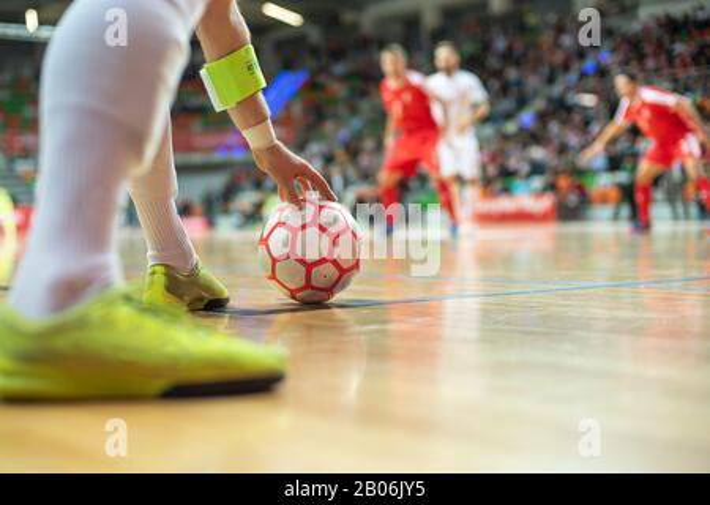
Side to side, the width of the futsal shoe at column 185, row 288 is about 0.10 m.
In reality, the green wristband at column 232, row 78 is 0.09 m wide.
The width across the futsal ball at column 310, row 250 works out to 0.23 m.
